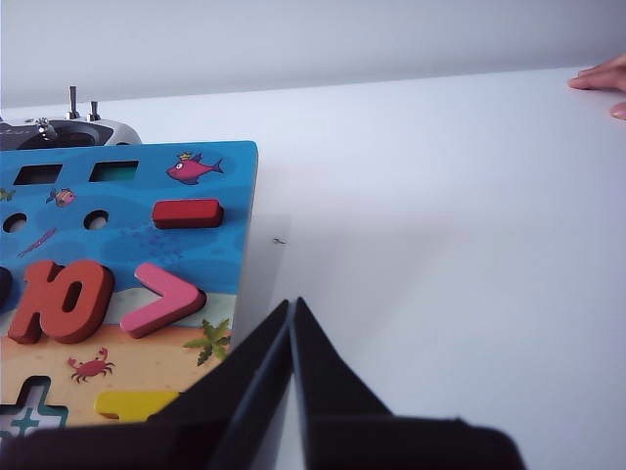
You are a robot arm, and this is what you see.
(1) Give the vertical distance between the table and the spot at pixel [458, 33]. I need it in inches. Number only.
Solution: 1.4
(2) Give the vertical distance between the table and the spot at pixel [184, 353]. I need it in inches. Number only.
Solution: 1.2
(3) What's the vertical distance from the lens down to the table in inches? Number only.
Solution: 6.8
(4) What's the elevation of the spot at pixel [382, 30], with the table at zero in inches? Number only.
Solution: 1.7
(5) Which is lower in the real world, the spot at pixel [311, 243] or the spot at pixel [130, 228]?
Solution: spot at pixel [311, 243]
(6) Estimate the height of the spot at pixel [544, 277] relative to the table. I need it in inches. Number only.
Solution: 0.0
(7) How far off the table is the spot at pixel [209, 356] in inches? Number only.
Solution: 1.2
